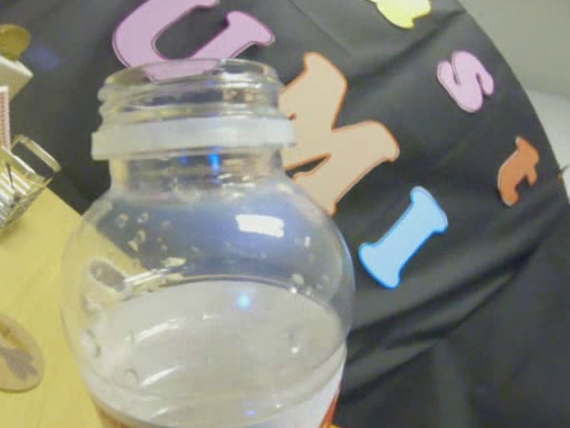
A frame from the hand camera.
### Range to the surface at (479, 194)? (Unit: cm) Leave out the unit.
102.1

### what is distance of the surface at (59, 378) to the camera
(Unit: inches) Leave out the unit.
8.3

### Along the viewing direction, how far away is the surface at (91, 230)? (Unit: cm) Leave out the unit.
7.0

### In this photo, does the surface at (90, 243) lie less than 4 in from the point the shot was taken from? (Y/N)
Y

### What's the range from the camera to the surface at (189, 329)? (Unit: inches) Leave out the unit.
2.4

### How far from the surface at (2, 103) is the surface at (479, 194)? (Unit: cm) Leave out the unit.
113.5

